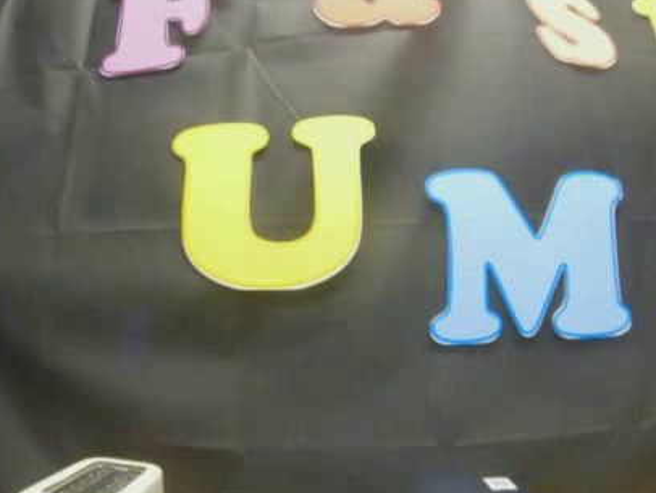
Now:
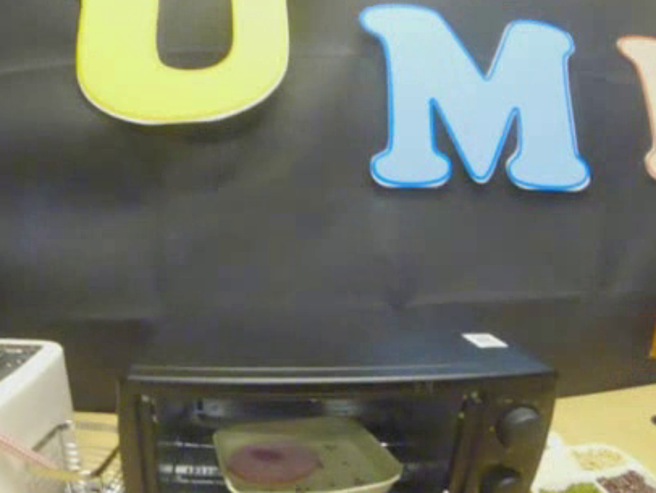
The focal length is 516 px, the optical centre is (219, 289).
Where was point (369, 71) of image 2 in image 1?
[432, 239]
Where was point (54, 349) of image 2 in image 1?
[155, 471]
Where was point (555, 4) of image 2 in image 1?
[605, 145]
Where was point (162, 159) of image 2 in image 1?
[253, 313]
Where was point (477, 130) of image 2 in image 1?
[527, 288]
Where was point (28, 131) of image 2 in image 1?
[139, 283]
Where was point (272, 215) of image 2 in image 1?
[344, 367]
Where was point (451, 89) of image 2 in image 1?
[505, 251]
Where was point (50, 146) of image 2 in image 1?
[158, 297]
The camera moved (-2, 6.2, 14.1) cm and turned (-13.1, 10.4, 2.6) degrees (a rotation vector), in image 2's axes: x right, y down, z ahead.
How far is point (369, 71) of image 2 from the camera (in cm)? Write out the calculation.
In image 1: (432, 239)
Lens distortion: too large to triangulate
Depth ≈ 65.8 cm
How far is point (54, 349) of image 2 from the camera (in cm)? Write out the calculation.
In image 1: (155, 471)
Lens distortion: too large to triangulate
Depth ≈ 55.9 cm
